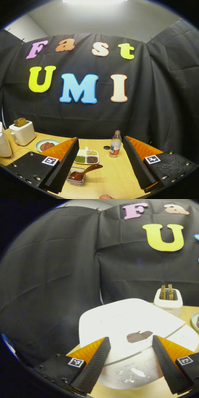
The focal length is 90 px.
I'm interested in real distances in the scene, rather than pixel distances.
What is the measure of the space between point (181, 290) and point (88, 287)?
861 mm

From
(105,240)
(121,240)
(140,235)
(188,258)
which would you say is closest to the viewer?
(188,258)

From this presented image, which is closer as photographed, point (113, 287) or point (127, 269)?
point (127, 269)

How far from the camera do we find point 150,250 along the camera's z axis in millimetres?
554

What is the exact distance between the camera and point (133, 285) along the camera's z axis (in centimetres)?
76.8

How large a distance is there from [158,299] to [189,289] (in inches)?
14.64

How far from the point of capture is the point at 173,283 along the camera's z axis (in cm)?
51.9

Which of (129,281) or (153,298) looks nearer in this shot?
(153,298)

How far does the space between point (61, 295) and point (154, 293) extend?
31.55 inches

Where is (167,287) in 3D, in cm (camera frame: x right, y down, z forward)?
(51.7, -10.1, 56.1)

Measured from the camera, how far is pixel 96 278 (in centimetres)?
99.5

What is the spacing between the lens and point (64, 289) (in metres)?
0.791

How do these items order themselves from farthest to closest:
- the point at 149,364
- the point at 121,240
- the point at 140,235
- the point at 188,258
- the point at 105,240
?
the point at 105,240
the point at 121,240
the point at 140,235
the point at 188,258
the point at 149,364

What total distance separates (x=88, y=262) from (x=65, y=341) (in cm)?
94.9

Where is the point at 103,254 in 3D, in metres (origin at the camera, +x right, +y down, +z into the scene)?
(0.011, -0.523, 0.883)

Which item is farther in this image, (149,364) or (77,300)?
(77,300)

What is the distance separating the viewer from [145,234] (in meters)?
0.524

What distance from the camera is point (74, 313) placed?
88.5cm

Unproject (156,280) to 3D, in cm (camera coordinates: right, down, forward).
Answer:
(44.1, -16.4, 61.2)

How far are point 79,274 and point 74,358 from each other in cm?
86.2

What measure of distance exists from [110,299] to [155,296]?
24.71 inches

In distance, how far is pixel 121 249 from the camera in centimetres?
72.4

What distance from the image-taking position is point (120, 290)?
885 millimetres
